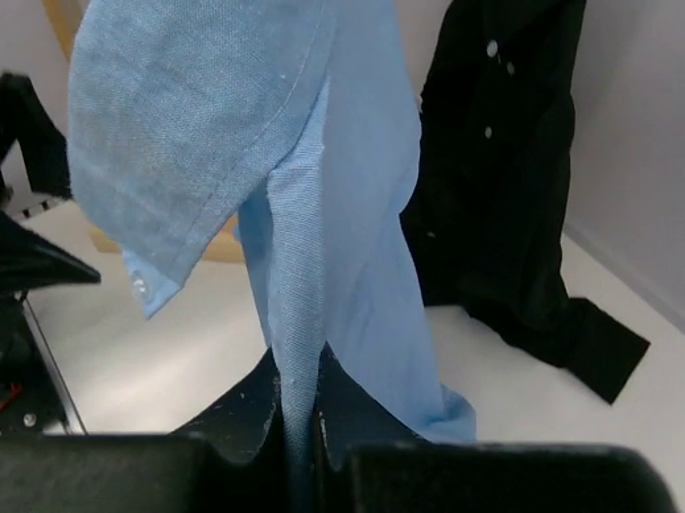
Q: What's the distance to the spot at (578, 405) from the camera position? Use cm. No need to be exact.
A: 65 cm
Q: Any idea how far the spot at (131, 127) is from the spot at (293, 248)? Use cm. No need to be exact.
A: 4 cm
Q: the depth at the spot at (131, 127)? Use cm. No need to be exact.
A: 11 cm
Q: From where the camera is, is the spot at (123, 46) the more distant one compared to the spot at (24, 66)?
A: Nope
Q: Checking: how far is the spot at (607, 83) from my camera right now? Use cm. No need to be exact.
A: 67 cm
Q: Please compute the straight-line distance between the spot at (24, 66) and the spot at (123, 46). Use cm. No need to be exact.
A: 73 cm
